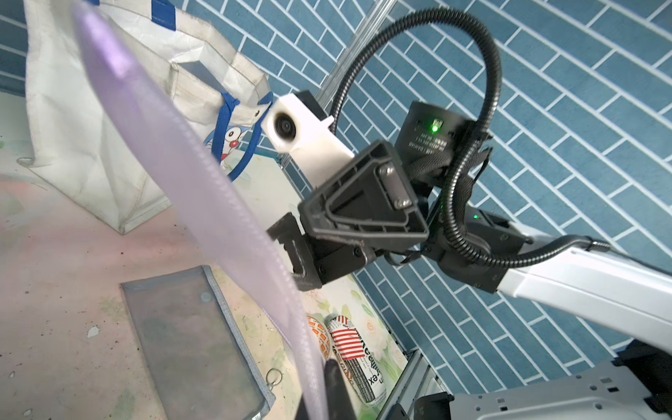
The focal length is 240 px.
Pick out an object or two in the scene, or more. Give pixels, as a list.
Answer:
- mesh (210, 203)

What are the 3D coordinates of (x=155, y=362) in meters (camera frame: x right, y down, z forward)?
(-0.214, 0.169, 0.270)

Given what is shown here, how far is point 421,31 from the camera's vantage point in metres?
0.65

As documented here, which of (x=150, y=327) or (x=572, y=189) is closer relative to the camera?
(x=150, y=327)

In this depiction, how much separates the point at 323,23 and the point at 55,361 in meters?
0.74

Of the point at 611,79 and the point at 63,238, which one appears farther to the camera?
the point at 611,79

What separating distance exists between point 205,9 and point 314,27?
25.8 centimetres

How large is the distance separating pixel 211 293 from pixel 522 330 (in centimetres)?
64.6

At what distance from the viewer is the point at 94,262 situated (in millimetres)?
294

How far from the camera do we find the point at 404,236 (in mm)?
138

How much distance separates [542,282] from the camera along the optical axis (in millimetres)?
229

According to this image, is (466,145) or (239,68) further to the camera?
(239,68)

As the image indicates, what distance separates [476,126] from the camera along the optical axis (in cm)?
19.9

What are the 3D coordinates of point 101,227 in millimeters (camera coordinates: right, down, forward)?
(-329, 23, 325)

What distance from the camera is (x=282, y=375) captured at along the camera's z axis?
35.8cm

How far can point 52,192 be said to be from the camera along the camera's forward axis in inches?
12.35

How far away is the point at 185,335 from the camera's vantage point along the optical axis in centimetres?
30.9

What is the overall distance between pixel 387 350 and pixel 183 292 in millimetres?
470
